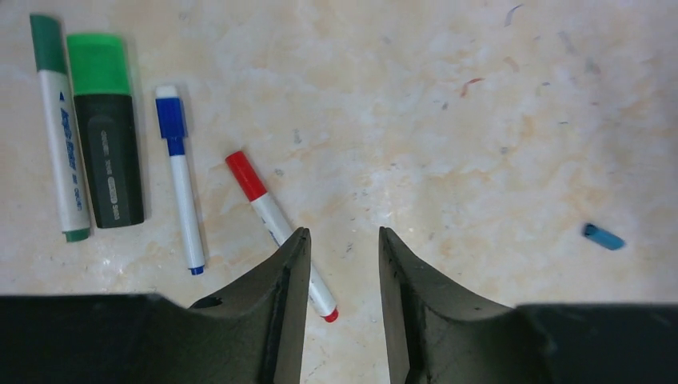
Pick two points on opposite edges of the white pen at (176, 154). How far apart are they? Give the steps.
Actual size ~ 11.1 cm
Edges: (166, 86), (194, 274)
Size in the image = sqrt((194 - 166)**2 + (274 - 86)**2) = 190 px
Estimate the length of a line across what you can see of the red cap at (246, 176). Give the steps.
Actual size ~ 3.1 cm
Edges: (232, 153), (259, 197)
Size in the image = sqrt((259 - 232)**2 + (197 - 153)**2) = 52 px
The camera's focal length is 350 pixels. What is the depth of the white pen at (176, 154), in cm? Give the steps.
Distance = focal length * actual size / size in the image = 350 * 11.1 / 190 = 20.4 cm
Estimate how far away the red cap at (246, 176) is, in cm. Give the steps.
Distance = focal length * actual size / size in the image = 350 * 3.1 / 52 = 20.9 cm
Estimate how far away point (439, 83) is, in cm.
24.5
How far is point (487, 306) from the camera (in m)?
0.070
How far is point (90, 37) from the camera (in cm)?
18.3
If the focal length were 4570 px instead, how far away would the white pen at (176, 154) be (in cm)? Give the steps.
Distance = focal length * actual size / size in the image = 4570 * 11.1 / 190 = 267.0 cm
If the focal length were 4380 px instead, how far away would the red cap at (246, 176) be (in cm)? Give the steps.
Distance = focal length * actual size / size in the image = 4380 * 3.1 / 52 = 261.1 cm
